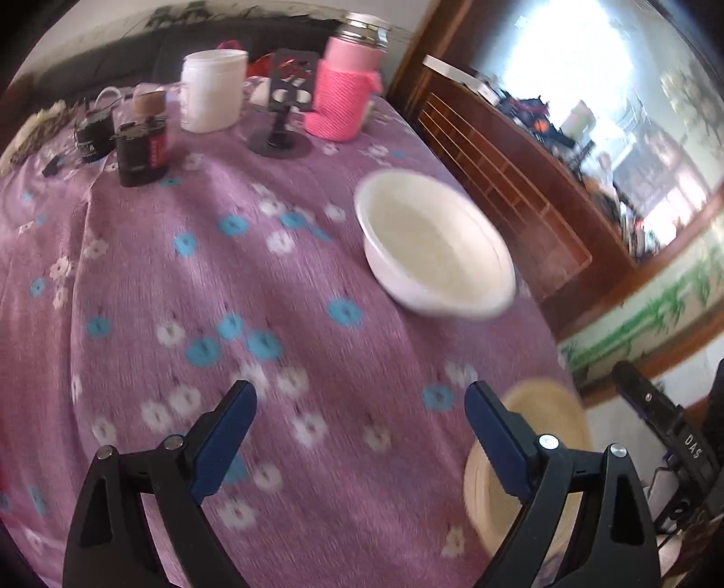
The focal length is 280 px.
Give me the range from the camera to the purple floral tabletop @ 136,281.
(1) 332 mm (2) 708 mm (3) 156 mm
3
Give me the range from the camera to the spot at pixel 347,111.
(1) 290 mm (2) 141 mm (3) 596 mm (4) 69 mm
1
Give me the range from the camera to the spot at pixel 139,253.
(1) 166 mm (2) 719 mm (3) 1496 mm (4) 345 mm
1
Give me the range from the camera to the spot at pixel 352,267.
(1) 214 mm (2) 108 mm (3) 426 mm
1
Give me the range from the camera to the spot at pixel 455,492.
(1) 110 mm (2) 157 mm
2
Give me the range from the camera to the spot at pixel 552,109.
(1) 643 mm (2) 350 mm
1
